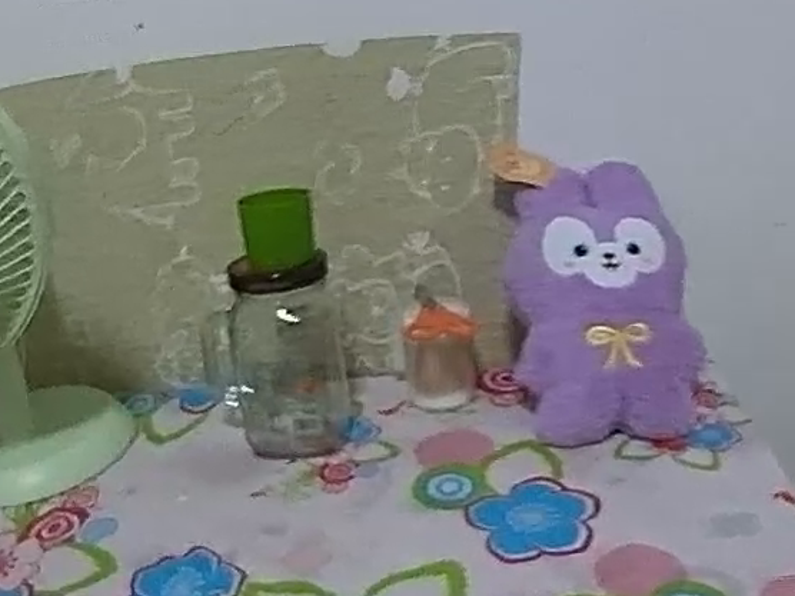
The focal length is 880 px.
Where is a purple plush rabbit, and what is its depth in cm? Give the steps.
Pixel: (591, 275)
Edges: (522, 316), (682, 294)
Span in the image = √((682 − 522)² + (316 − 294)²) = 162 px
Physical span ≈ 11.8 cm
Depth = focal length × physical span / span in the image = 880 × 11.8 / 162 = 64.1 cm
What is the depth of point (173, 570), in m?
0.503
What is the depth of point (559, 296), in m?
0.625
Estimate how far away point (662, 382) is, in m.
0.620
